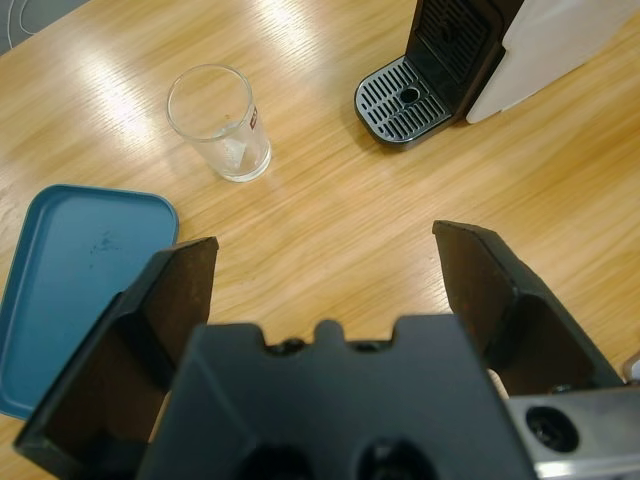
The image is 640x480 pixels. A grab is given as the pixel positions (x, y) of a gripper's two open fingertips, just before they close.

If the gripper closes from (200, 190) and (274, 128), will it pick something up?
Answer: No

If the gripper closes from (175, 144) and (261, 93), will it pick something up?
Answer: Yes

